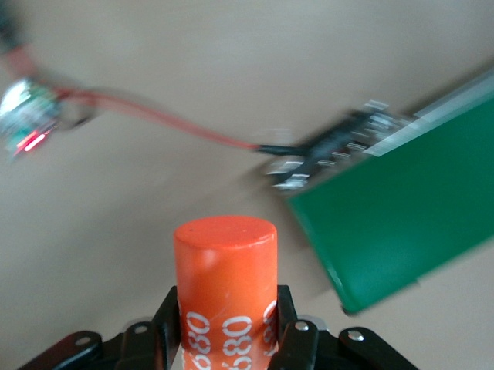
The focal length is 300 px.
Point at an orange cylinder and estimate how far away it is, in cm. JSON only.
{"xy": [225, 253], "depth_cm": 11.3}
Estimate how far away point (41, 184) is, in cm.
28.5
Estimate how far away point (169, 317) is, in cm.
12.8
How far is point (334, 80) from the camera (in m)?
0.293
